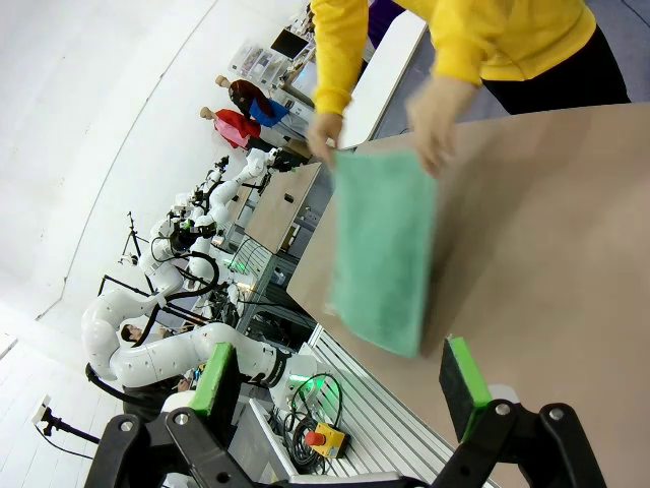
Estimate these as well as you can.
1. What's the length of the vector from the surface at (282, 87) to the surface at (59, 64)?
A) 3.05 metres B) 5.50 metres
A)
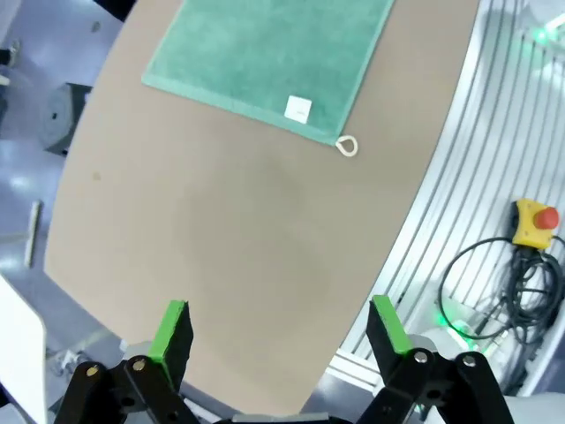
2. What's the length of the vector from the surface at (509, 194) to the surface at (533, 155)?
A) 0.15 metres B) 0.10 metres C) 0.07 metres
B)
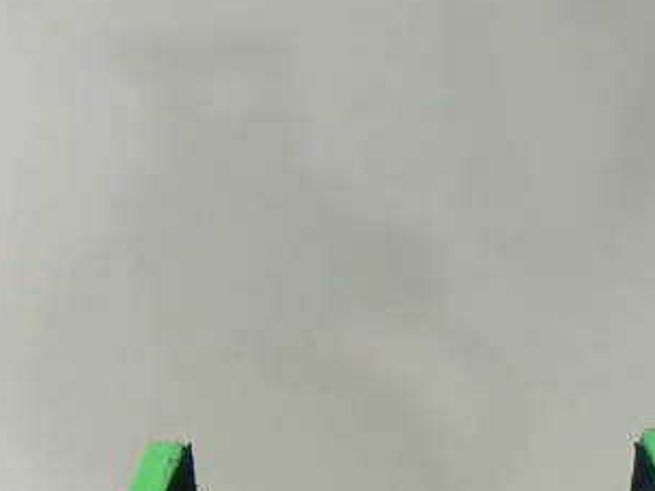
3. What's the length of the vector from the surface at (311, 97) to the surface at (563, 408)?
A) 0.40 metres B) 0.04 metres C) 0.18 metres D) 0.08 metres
C)
